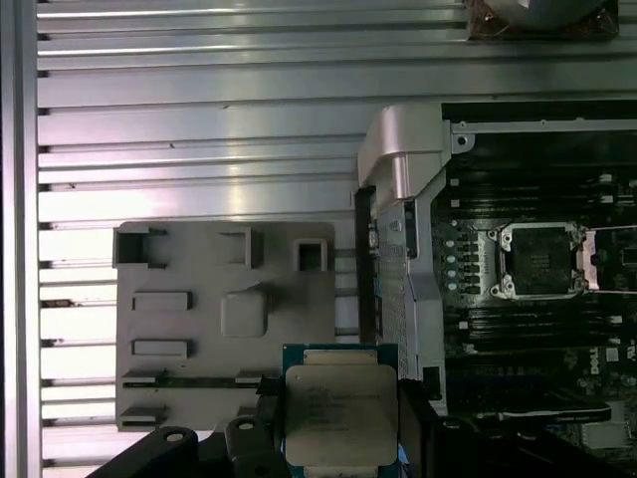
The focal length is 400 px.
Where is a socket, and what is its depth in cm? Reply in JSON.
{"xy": [542, 261], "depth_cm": 38.5}
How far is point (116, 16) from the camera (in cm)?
41.2
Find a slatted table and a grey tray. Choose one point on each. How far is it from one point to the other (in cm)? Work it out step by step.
Slatted table: pixel (179, 119), depth: about 40.8 cm
Grey tray: pixel (199, 299), depth: about 39.4 cm
Offset in the image plane: about 18.6 cm
Depth offset = 40.8 - 39.4 = 1.4 cm
Total distance = sqrt(offset in the image plane^2 + depth offset^2) = sqrt(18.6^2 + 1.4^2) = 18.7 cm
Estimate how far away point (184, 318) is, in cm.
39.3
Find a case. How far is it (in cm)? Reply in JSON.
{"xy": [398, 149], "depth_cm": 23.9}
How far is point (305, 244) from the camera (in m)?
0.36
